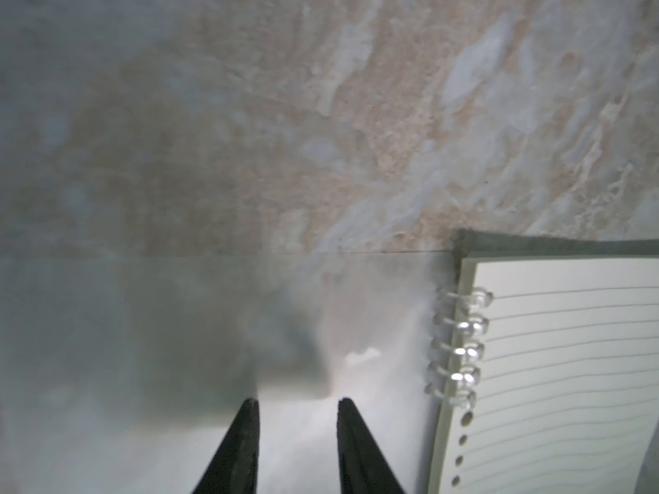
> In this picture, the cream notebook seen at (564, 348) is left of the gripper or right?
Right, judging by the image.
> how much further forward from the gripper tips to the cream notebook seen at (564, 348)
[centimeters] Roughly is fine.
3 cm.
